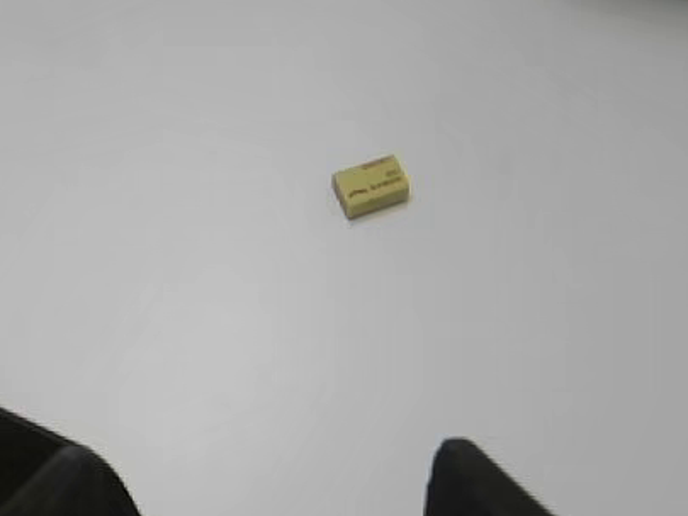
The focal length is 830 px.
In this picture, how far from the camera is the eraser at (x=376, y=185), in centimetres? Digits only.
38.9
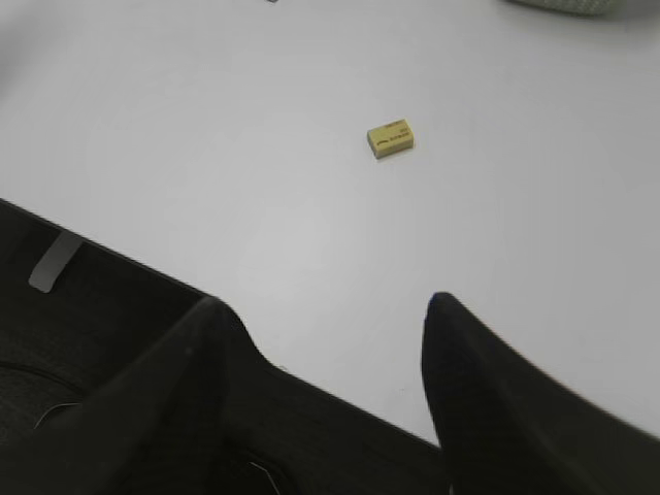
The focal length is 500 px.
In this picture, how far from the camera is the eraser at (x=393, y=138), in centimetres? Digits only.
38.7
